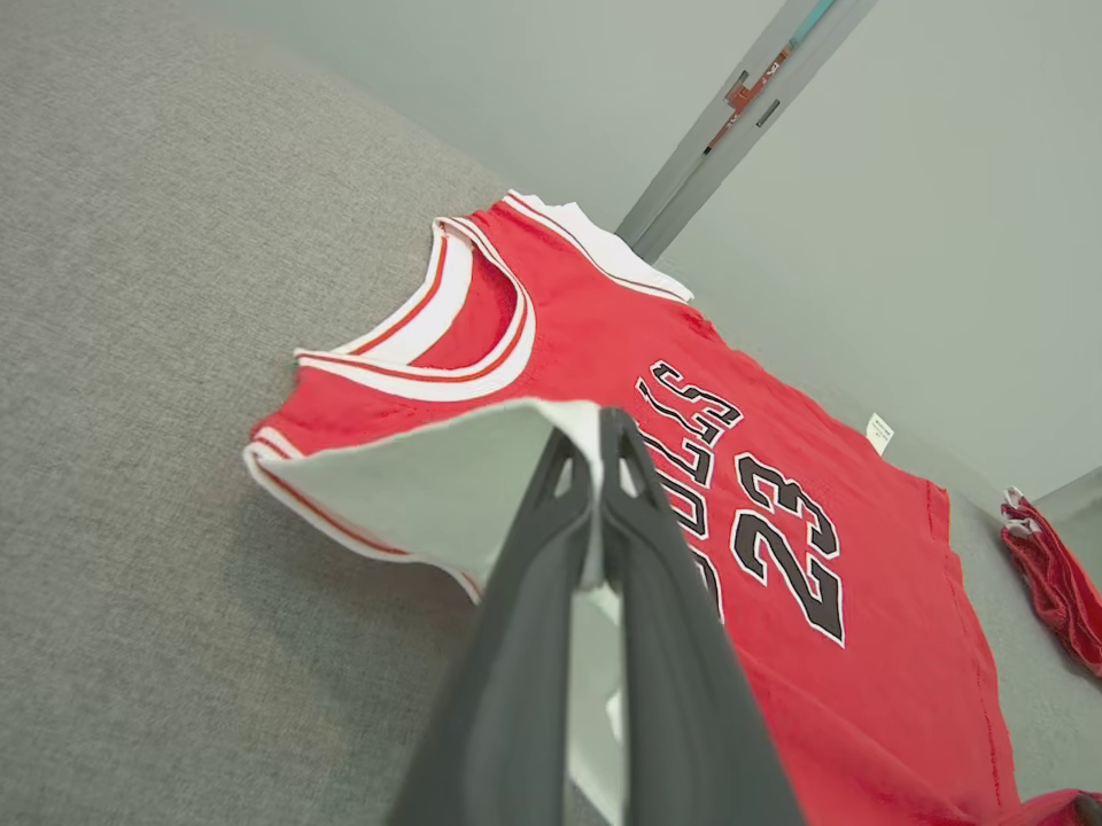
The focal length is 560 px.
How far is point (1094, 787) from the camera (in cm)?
36.1
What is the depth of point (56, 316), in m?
0.18
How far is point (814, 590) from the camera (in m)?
0.30
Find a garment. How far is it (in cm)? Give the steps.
Pixel: (1085, 623)
Edge pixels: (1047, 625), (1094, 587)
Size in pixels = sqrt((1094 - 1047)^2 + (625 - 587)^2) = 60 px
Real size: about 5.0 cm
Distance from the camera = focal length * real size / size in pixels = 560 * 5.0 / 60 = 46.7 cm
